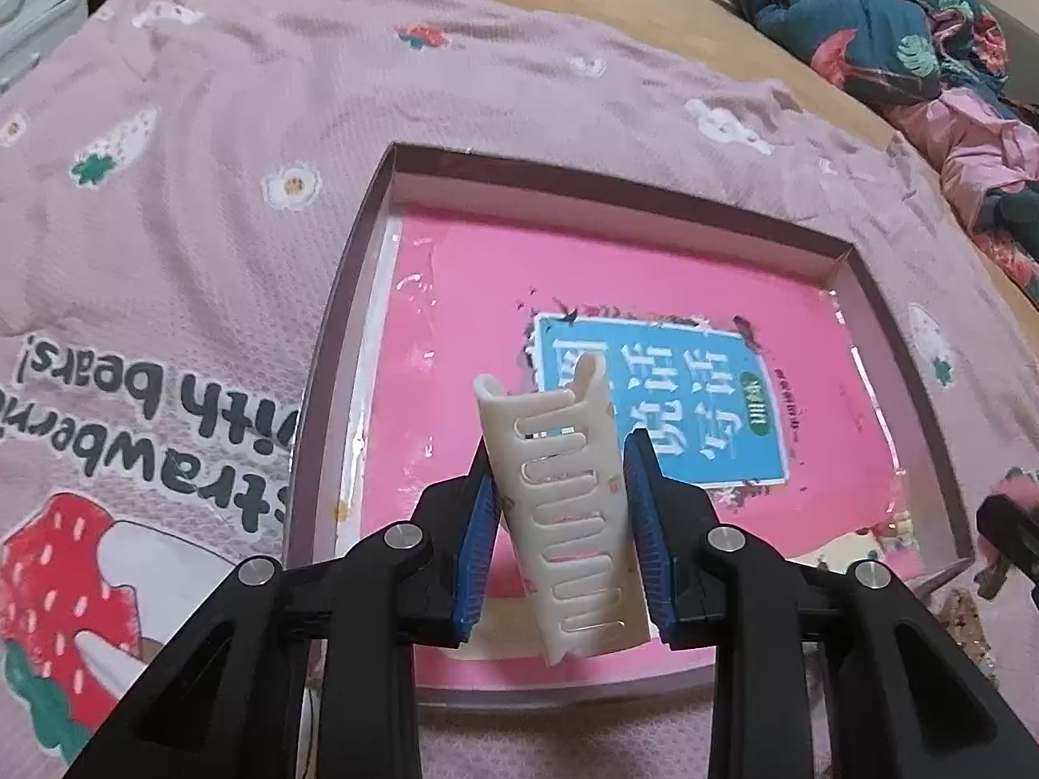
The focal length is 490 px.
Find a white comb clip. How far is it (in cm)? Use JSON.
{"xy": [561, 487], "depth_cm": 9.6}
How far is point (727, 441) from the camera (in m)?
0.215
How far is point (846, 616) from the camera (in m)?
0.059
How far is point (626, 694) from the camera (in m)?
0.112
